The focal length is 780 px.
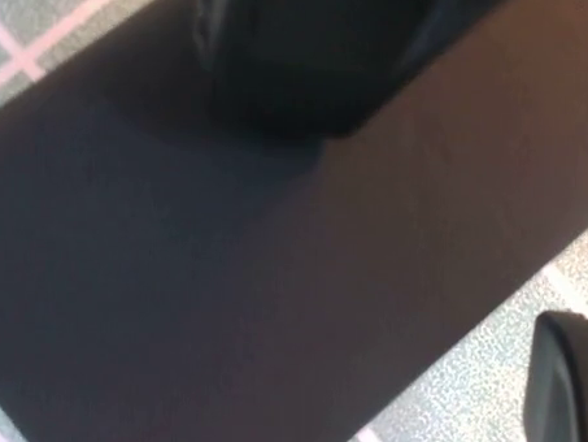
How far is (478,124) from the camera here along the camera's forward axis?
0.111 metres

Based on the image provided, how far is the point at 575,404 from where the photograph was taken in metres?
0.086

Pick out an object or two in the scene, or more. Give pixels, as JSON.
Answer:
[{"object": "dark block", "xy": [162, 276]}]

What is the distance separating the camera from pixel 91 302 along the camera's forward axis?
3.99 inches

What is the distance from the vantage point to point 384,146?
0.356 feet

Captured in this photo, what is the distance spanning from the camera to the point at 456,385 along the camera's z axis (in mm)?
150

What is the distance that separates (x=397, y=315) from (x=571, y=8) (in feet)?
0.170

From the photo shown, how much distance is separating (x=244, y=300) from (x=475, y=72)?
1.82 inches

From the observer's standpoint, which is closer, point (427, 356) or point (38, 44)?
point (427, 356)

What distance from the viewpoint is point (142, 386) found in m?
0.102

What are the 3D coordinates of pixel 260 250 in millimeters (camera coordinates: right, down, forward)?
(-5, 4, 105)

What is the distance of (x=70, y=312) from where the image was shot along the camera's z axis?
10.1 cm

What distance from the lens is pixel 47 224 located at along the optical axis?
0.101m

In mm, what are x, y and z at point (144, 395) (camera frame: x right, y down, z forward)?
(-19, 23, 102)

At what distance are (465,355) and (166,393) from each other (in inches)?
2.72

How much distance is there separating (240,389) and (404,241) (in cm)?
3.0

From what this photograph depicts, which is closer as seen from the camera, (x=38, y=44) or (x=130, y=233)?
(x=130, y=233)
